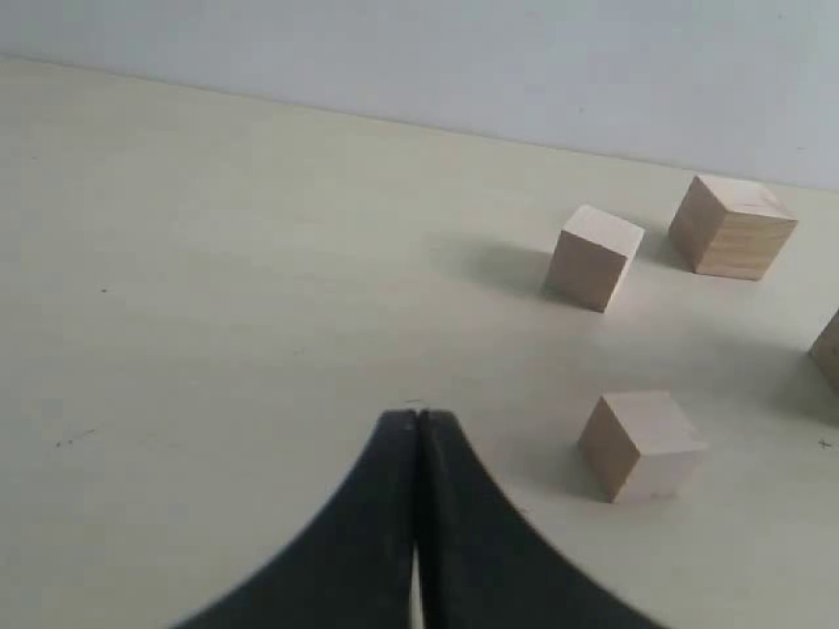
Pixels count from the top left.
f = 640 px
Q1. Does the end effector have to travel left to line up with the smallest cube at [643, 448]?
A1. no

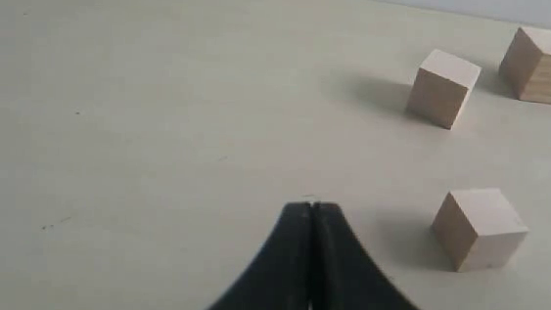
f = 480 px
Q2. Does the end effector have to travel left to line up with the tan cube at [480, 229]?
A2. no

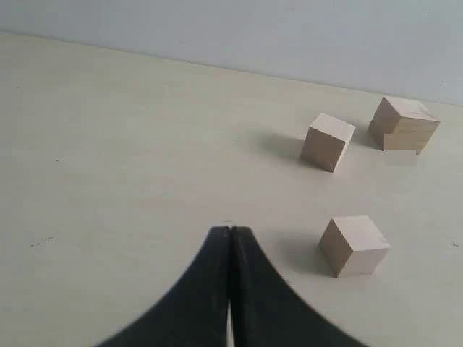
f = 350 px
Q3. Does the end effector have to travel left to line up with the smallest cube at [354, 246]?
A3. no

